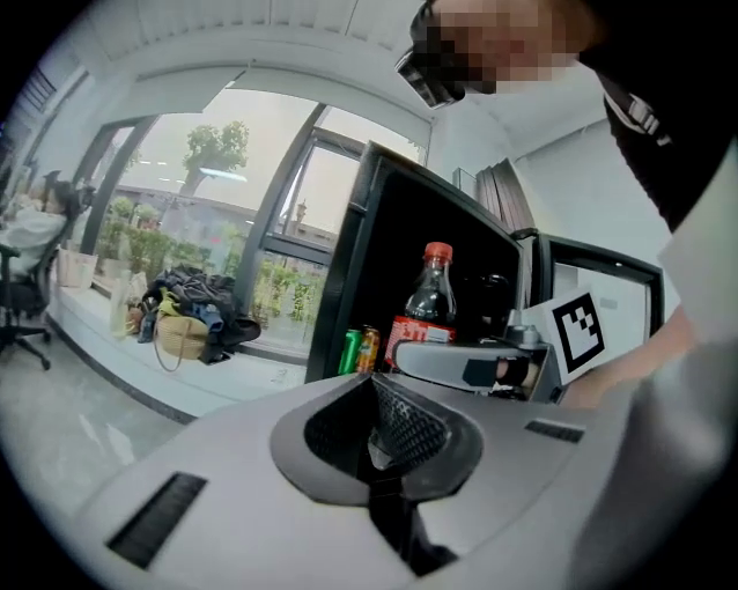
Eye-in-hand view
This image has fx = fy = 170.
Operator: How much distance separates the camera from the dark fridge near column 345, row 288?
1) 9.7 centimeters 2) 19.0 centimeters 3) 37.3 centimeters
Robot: 2) 19.0 centimeters
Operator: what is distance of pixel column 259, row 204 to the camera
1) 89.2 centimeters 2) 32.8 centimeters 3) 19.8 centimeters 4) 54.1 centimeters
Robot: 1) 89.2 centimeters
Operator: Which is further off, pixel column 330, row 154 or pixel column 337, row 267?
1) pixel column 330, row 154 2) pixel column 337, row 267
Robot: 1) pixel column 330, row 154
